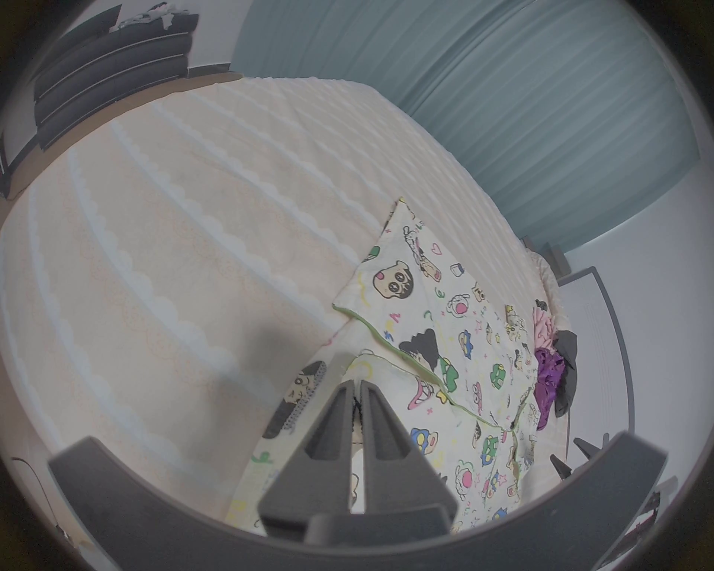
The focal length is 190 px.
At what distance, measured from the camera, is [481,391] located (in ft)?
0.812

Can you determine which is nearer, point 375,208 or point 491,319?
point 375,208

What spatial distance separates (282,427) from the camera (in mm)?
112

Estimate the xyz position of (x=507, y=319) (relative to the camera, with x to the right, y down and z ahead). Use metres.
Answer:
(0.372, 0.081, 0.395)

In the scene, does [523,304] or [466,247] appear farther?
[523,304]

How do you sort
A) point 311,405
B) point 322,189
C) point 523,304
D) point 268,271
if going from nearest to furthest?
point 311,405 → point 268,271 → point 322,189 → point 523,304

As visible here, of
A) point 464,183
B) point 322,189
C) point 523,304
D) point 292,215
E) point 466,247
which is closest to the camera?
point 292,215

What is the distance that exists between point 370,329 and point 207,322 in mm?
133

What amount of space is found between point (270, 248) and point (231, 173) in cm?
11.0

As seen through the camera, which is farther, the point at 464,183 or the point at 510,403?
the point at 464,183

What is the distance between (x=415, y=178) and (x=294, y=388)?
1.529 ft

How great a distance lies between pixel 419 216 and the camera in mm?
334

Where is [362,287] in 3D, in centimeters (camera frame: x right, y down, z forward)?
(0.5, 0.1, 18.4)

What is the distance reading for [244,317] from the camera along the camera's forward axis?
0.439 ft

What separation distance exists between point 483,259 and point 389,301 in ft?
1.324

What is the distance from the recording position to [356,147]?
0.329 metres

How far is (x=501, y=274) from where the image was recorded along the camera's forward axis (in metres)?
0.492

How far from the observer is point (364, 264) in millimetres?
212

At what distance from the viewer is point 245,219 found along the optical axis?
165mm

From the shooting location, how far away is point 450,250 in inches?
13.77

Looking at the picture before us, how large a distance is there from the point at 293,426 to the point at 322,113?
20.83 inches

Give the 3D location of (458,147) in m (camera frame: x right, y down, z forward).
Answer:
(0.688, -0.934, 1.027)

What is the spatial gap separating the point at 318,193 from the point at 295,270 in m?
0.115
